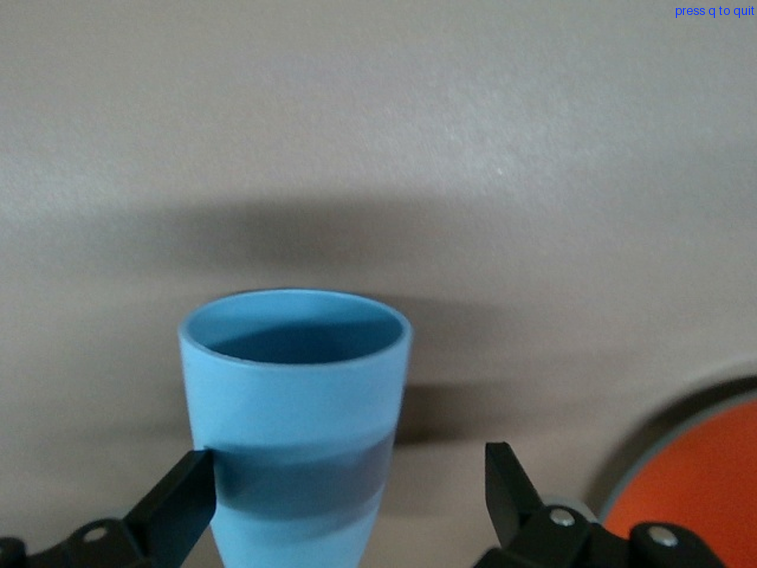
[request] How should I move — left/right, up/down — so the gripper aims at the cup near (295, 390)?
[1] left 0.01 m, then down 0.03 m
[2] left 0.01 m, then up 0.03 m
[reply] [2]
